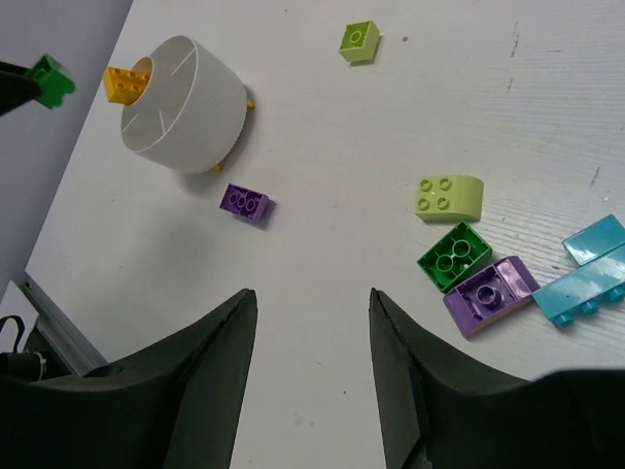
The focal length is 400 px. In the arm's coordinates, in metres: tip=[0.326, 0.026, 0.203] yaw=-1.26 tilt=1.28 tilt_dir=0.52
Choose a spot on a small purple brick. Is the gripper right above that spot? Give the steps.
Small purple brick: pixel (499, 289)
Spot straight below the gripper: (462, 346)
Offset right in the picture ≈ 0.035 m
Offset up in the picture ≈ 0.036 m
Picture right, in the arm's axes = (cos(yaw), sin(yaw)) = (cos(-1.26), sin(-1.26)) = (0.306, -0.952)
Picture up, in the arm's axes = (-sin(yaw), cos(yaw)) = (0.952, 0.306)
Move = offset right × picture right + offset up × picture up = 0.035 × (0.306, -0.952) + 0.036 × (0.952, 0.306) = (0.045, -0.022) m
Goal = tip + move = (0.326, 0.026) + (0.045, -0.022) = (0.371, 0.004) m
Length of the move = √(0.045² + (-0.022)²) = 0.050 m
Lined up (within 0.02 m)? 0.050 ≥ 0.02, so no
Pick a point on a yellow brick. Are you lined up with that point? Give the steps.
Yellow brick: pixel (125, 85)
Spot straight below the gripper: (462, 346)
Offset right in the picture ≈ -0.292 m
Offset up in the picture ≈ 0.274 m
Picture right, in the arm's axes = (cos(yaw), sin(yaw)) = (cos(-1.26), sin(-1.26)) = (0.306, -0.952)
Picture up, in the arm's axes = (-sin(yaw), cos(yaw)) = (0.952, 0.306)
Move = offset right × picture right + offset up × picture up = -0.292 × (0.306, -0.952) + 0.274 × (0.952, 0.306) = (0.171, 0.362) m
Goal = tip + move = (0.326, 0.026) + (0.171, 0.362) = (0.497, 0.388) m
Length of the move = √(0.171² + 0.362²) = 0.400 m
Lined up (within 0.02 m)? 0.400 ≥ 0.02, so no
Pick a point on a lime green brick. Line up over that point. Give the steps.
Lime green brick: pixel (360, 40)
Spot straight below the gripper: (462, 346)
Offset right in the picture ≈ -0.063 m
Offset up in the picture ≈ 0.303 m
Picture right, in the arm's axes = (cos(yaw), sin(yaw)) = (cos(-1.26), sin(-1.26)) = (0.306, -0.952)
Picture up, in the arm's axes = (-sin(yaw), cos(yaw)) = (0.952, 0.306)
Move = offset right × picture right + offset up × picture up = -0.063 × (0.306, -0.952) + 0.303 × (0.952, 0.306) = (0.269, 0.153) m
Goal = tip + move = (0.326, 0.026) + (0.269, 0.153) = (0.595, 0.179) m
Length of the move = √(0.269² + 0.153²) = 0.309 m
Lined up already (within 0.02 m)? 0.309 ≥ 0.02, so no
